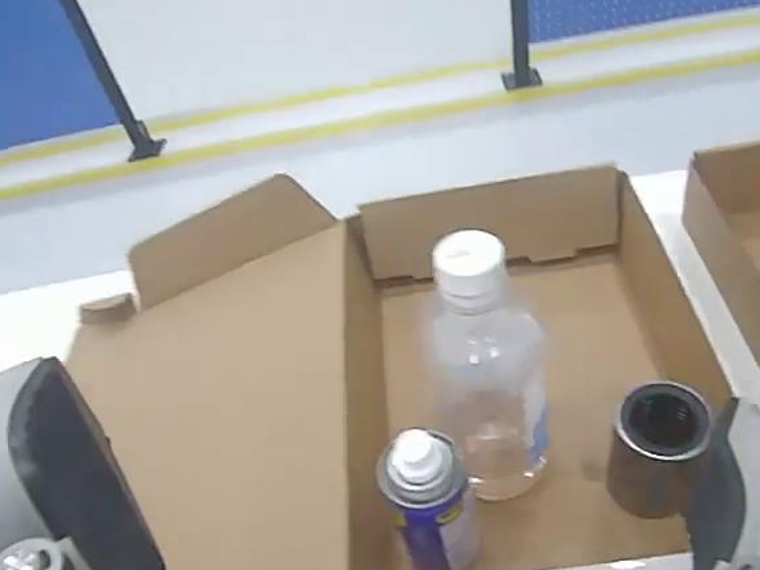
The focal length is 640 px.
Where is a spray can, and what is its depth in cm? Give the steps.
Location: (420, 473)
Edge pixels: (395, 515), (469, 489)
Size in pixels = √((469 − 395)² + (515 − 489)²) = 78 px
Physical size ≈ 3.8 cm
Distance = focal length × physical size ÷ size in pixels = 640 × 3.8 ÷ 78 = 31.2 cm
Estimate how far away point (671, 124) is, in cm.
201.3
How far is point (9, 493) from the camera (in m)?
0.090
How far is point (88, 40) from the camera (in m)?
2.196
